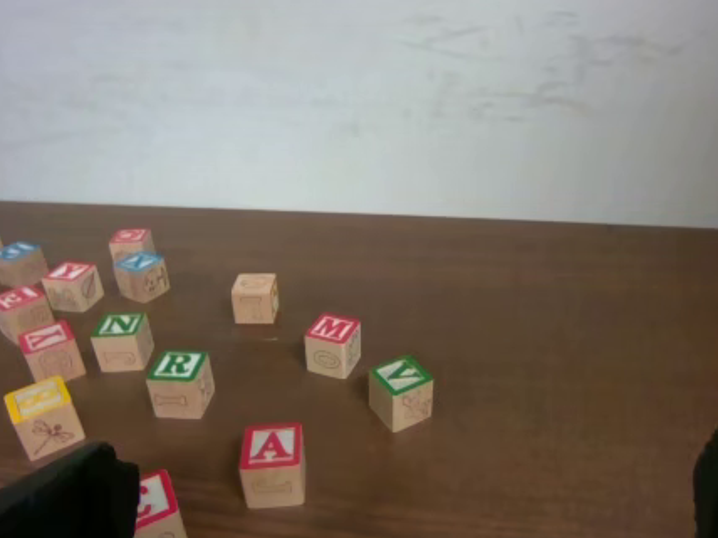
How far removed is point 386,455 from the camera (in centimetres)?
31.7

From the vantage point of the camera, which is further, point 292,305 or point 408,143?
point 408,143

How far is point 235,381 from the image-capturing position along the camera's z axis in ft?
1.25

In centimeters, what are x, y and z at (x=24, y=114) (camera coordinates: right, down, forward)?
(-37.4, -17.3, 62.8)

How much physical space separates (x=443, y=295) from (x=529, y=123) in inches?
8.63

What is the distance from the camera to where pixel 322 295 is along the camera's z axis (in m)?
0.48

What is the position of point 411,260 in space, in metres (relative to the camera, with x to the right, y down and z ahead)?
(0.052, -0.008, 0.530)

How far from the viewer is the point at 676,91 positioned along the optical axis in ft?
1.71

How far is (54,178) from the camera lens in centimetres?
66.3

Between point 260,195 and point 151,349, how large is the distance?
0.906 feet

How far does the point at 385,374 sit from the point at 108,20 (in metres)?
0.48

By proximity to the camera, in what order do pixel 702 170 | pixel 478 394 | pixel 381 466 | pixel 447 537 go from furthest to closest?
pixel 702 170, pixel 478 394, pixel 381 466, pixel 447 537

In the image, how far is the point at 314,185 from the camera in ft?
2.04

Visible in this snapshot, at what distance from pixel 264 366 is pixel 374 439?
0.11m

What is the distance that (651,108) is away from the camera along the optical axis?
53.2 centimetres

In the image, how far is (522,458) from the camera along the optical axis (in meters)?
0.31

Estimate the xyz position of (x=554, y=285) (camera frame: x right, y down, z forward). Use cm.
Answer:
(17.7, 1.5, 48.2)

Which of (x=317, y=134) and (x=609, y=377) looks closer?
(x=609, y=377)

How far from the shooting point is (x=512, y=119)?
1.830ft

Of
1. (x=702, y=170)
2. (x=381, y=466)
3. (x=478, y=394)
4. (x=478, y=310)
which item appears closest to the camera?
(x=381, y=466)

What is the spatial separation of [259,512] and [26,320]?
0.840 feet

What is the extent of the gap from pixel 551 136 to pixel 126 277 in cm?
43.1
